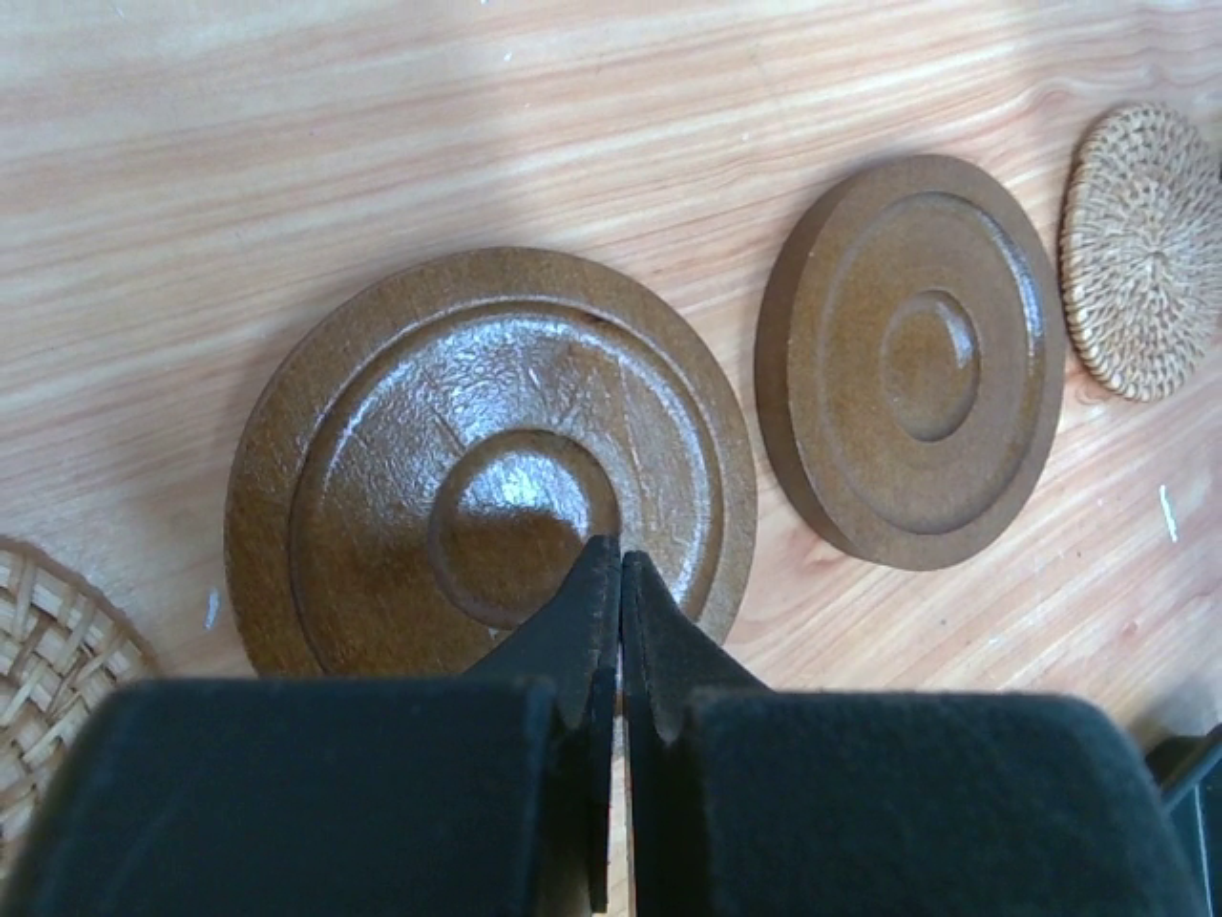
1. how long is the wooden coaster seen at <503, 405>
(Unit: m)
0.10 meters
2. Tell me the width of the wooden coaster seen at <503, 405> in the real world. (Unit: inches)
3 inches
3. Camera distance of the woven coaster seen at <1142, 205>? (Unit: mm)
247 millimeters
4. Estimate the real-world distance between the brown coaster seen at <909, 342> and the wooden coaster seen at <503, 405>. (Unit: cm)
11 centimeters
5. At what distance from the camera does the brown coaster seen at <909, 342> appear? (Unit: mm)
197 millimeters
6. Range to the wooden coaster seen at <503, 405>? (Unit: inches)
6 inches
